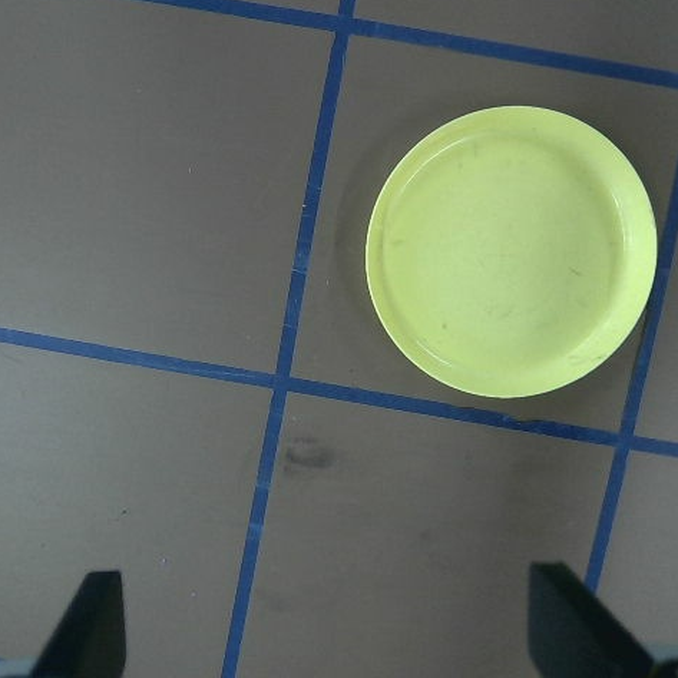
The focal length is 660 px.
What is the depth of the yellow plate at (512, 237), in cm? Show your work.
Physical size ≈ 18.4 cm
Edge pixels: (511, 106), (511, 396)
Size in the image = 396 − 106 = 290 px
Depth = focal length × physical size ÷ size in the image = 660 × 18.4 ÷ 290 = 41.9 cm
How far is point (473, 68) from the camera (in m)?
0.42
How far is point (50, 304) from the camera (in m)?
0.45
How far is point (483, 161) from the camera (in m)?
0.43
